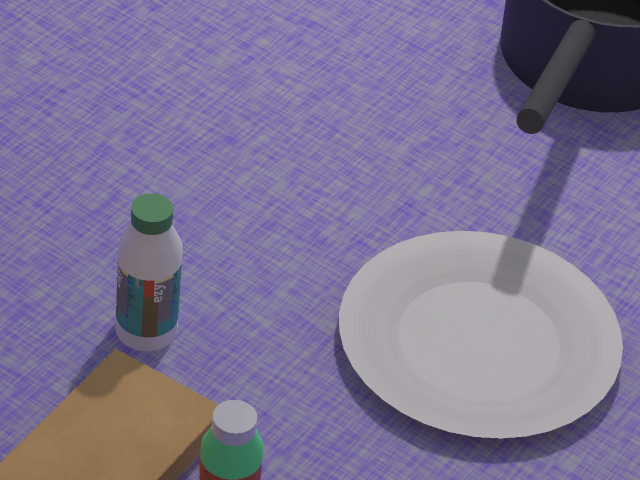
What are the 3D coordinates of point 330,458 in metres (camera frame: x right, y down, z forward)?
(0.008, 0.157, 1.679)

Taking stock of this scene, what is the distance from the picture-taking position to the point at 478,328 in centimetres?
178.0

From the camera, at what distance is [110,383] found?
1680mm

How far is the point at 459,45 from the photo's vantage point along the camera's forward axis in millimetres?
2031

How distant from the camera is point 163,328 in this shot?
1728 mm

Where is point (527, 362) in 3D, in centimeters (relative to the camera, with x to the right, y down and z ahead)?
(15.6, 9.2, 175.8)

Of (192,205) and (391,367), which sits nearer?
(391,367)

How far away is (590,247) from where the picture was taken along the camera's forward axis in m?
1.861

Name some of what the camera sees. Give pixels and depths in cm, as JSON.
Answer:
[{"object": "bottle", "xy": [149, 276], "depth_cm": 168.5}]

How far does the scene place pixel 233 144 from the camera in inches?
75.32

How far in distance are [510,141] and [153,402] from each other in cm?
43.8

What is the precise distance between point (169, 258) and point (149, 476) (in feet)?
0.536

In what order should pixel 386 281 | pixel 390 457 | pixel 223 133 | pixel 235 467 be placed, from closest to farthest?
pixel 235 467
pixel 390 457
pixel 386 281
pixel 223 133

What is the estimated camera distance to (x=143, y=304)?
170.5 centimetres

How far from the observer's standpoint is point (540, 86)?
1816 mm

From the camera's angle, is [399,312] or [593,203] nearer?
[399,312]

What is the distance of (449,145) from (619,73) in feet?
0.513

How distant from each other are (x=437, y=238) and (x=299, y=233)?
0.109 metres
